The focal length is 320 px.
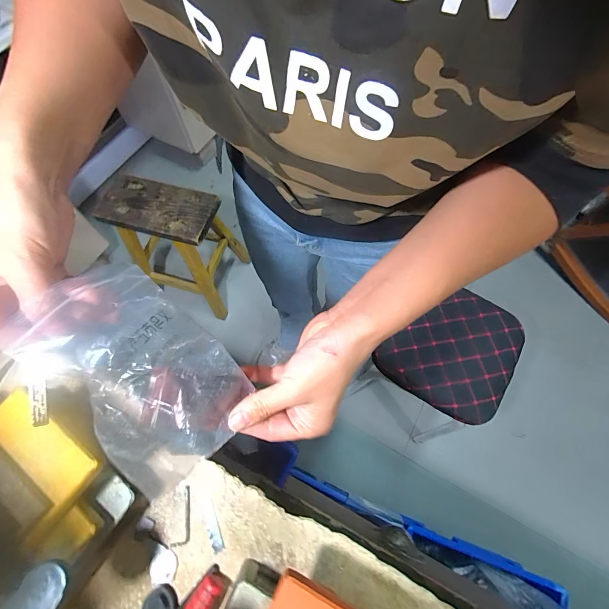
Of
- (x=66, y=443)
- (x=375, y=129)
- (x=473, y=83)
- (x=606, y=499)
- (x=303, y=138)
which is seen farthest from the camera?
(x=606, y=499)

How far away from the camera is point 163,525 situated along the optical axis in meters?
0.31

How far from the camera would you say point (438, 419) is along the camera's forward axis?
997 mm

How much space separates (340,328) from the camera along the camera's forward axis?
0.22 meters

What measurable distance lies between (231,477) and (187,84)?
1.156 ft

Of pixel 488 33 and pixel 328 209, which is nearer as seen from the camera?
pixel 488 33

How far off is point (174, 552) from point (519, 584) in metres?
0.76

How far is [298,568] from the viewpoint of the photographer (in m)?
0.30

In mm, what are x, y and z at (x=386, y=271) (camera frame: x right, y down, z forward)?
(61, -25, 236)

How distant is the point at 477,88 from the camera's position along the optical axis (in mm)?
159

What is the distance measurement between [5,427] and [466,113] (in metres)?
0.41

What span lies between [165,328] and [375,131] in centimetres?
18.5

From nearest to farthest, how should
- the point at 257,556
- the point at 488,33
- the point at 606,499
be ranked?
1. the point at 488,33
2. the point at 257,556
3. the point at 606,499

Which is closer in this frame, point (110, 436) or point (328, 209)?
point (110, 436)

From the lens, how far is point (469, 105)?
0.17 metres

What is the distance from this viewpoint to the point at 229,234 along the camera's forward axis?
3.580ft

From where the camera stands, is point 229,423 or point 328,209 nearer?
point 229,423

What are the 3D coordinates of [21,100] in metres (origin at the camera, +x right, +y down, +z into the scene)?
(-0.169, -0.122, 0.189)

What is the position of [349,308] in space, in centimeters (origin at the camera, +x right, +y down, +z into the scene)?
(3.3, 0.3, 22.8)

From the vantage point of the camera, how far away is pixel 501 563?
0.73 meters

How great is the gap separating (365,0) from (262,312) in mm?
1062

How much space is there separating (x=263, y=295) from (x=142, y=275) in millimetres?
982

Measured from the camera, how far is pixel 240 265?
125.1 centimetres
